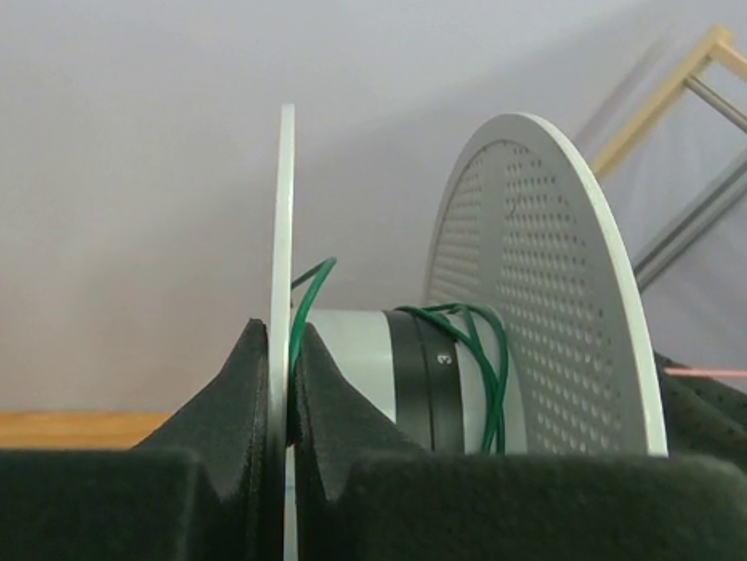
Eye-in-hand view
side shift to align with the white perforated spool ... Right by 6.1 cm.
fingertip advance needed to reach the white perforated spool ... 3.2 cm.
